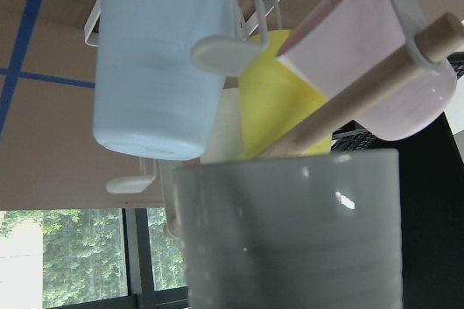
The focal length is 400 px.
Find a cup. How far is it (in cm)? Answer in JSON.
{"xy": [291, 239], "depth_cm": 9.5}
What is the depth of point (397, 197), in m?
0.108
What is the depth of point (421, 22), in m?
0.162
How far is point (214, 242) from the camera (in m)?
0.103
